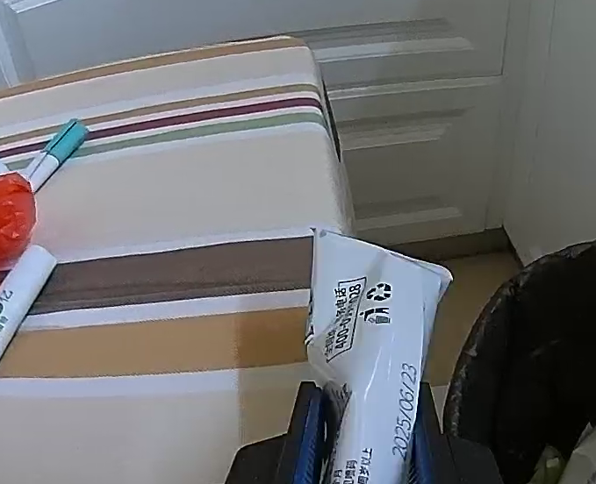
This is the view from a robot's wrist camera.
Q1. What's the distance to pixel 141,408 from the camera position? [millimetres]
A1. 163 millimetres

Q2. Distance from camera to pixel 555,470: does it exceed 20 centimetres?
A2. Yes

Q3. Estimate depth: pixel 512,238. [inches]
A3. 36.1 inches

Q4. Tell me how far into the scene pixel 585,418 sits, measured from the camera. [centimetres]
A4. 33.9 centimetres

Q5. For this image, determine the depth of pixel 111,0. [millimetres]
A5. 638 millimetres

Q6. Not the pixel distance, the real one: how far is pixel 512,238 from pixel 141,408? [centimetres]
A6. 87.2 centimetres

